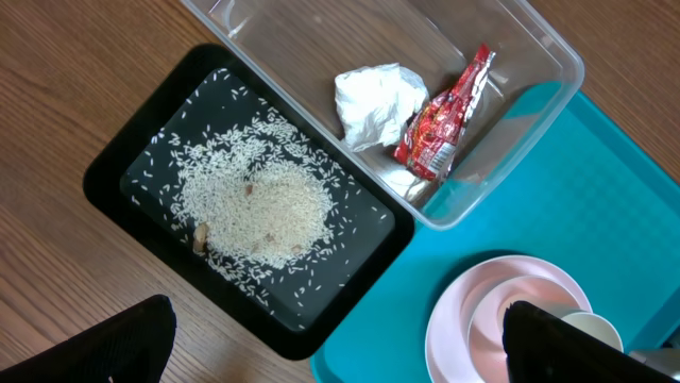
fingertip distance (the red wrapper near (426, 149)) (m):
0.257
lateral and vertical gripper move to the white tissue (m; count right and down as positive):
0.035, -0.017
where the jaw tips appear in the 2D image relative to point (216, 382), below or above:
above
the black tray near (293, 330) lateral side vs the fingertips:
left
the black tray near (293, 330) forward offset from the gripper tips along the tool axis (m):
0.193
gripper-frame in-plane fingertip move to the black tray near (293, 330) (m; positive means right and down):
-0.051, 0.220
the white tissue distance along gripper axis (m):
0.247
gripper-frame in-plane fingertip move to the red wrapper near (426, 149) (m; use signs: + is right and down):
0.080, 0.035
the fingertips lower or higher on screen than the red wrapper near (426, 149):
lower
